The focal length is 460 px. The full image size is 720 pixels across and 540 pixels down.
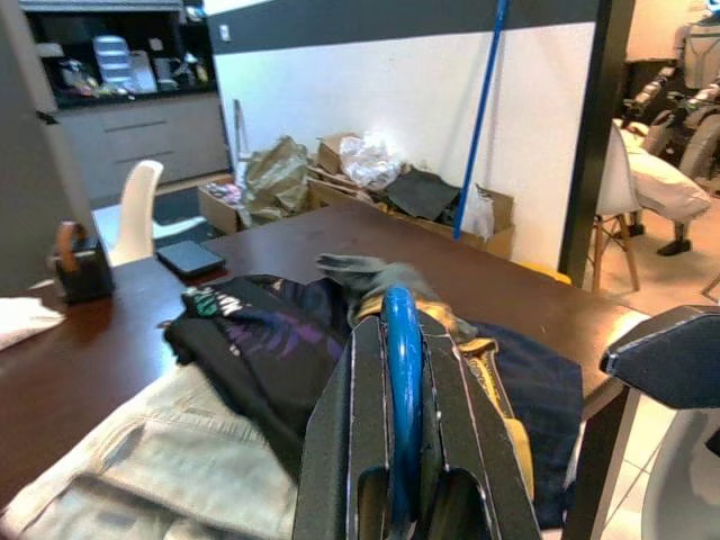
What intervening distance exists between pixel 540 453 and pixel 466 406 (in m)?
0.336

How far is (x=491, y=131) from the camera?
1395mm

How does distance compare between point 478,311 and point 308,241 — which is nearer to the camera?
point 478,311

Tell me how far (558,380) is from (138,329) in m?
0.484

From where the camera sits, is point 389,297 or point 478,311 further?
point 478,311

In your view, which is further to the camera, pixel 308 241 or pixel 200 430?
pixel 308 241

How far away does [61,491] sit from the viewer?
32.0cm

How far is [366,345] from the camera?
0.091m

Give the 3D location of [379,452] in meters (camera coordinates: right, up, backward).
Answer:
(0.002, -0.027, -0.067)

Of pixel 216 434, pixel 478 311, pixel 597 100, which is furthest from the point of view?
pixel 597 100

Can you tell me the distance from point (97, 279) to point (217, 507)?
48.3 cm

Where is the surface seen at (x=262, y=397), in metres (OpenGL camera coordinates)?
(-0.075, -0.096, -0.338)

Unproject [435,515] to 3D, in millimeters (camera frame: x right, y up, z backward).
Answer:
(11, -36, -67)

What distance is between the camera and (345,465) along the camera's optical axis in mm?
68

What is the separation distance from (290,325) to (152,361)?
217mm

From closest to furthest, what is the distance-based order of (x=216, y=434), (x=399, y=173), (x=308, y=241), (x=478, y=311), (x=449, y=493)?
(x=449, y=493) → (x=216, y=434) → (x=478, y=311) → (x=308, y=241) → (x=399, y=173)

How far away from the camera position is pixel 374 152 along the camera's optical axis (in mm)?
1703

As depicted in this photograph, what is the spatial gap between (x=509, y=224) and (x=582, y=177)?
0.855 ft

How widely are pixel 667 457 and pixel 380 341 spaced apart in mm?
528

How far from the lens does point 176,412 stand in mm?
349

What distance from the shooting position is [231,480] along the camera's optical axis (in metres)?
0.302

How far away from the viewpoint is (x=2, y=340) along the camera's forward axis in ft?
1.762

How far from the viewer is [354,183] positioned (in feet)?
5.273
